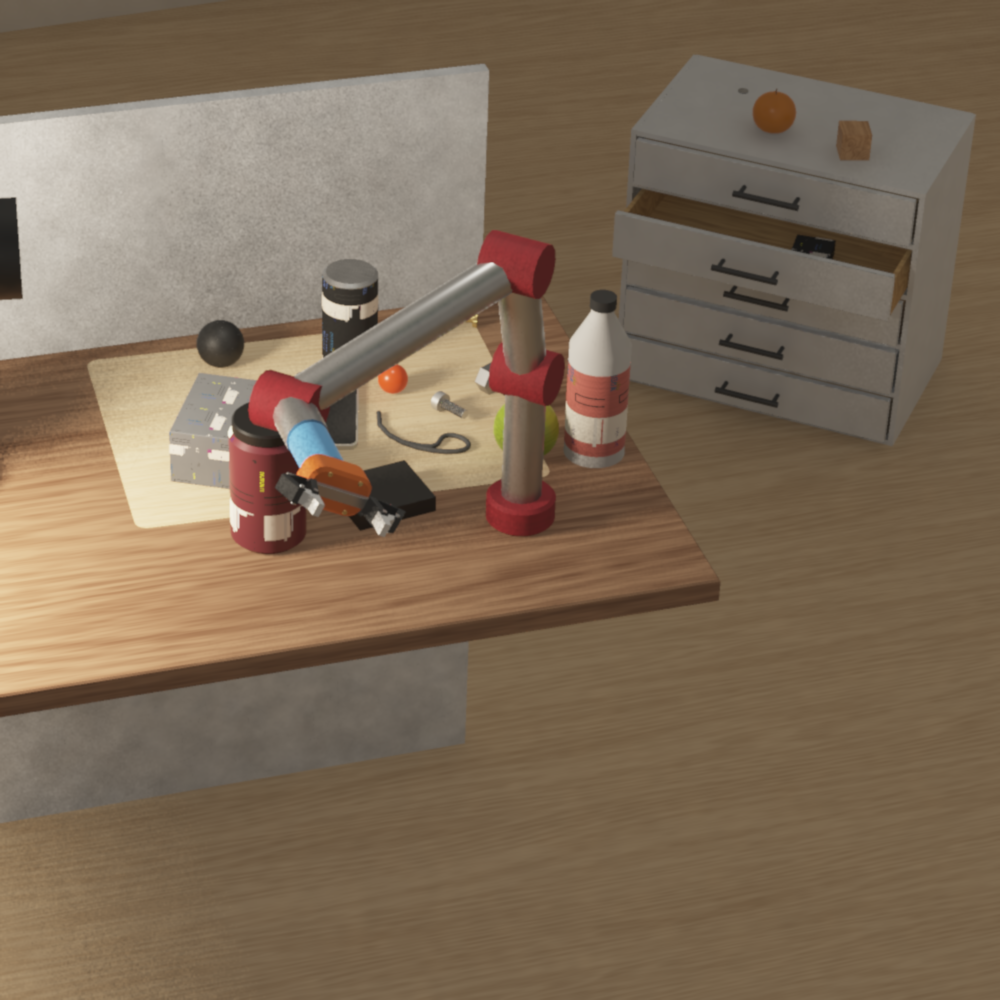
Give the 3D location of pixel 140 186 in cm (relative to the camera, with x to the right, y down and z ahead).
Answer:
(-45.4, -39.6, 375.2)

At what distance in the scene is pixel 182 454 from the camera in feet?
10.825

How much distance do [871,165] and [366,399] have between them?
1.716 m

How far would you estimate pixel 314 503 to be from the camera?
2.824m

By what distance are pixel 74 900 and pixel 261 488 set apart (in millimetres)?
1176

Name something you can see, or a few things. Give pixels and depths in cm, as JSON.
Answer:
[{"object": "bolt", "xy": [445, 403], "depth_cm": 344.9}, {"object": "bottle", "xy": [598, 386], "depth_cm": 331.4}]

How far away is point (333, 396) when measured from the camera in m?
3.016

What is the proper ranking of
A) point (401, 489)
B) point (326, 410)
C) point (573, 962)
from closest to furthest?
point (326, 410)
point (401, 489)
point (573, 962)

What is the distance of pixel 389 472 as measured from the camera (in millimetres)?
3317

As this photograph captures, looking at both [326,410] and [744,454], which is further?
[744,454]

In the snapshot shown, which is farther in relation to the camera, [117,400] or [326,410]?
[117,400]

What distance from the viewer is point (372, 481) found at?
3.302 meters

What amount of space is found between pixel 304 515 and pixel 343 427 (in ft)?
0.723

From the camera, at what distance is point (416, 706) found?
4.375 meters

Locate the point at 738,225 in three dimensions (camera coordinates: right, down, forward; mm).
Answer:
(414, -476, 5152)

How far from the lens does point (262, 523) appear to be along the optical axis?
10.457ft

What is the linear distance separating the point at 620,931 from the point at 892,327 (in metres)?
1.352

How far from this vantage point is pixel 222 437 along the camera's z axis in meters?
3.279
